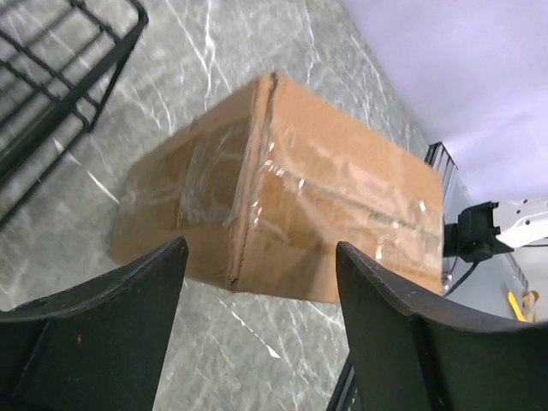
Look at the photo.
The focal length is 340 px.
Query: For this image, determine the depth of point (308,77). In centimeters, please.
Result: Somewhere near 54.0 cm.
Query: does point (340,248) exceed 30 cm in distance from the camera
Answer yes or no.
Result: No.
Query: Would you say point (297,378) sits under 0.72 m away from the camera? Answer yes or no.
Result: Yes.
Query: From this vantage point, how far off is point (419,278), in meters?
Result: About 0.204 m from the camera.
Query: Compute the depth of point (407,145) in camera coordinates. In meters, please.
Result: Estimated at 0.704 m.
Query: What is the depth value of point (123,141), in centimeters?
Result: Around 33.1 cm.
